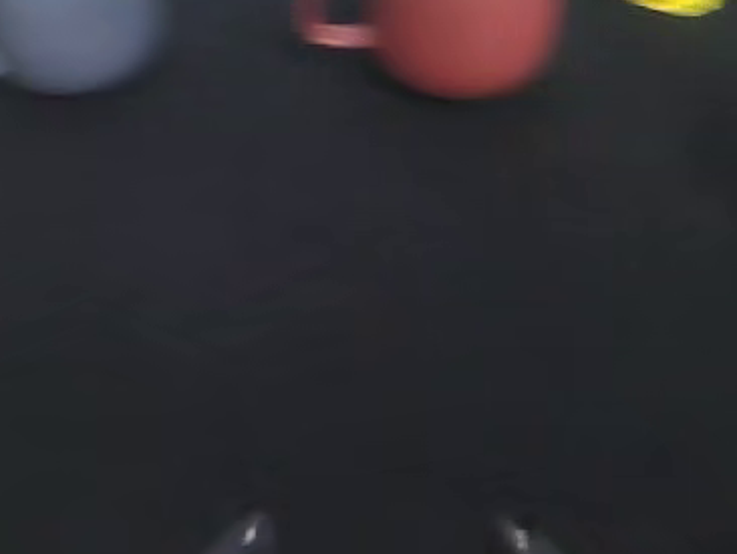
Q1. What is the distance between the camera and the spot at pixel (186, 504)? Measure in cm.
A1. 32.2 centimeters

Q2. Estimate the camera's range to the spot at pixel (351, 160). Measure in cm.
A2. 45.1 centimeters

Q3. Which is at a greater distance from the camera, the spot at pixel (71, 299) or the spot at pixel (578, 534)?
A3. the spot at pixel (71, 299)

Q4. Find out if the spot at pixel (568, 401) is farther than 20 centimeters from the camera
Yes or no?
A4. yes

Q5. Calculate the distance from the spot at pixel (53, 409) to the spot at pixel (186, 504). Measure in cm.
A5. 6.5 centimeters

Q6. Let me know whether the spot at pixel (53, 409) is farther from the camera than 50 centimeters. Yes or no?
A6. no

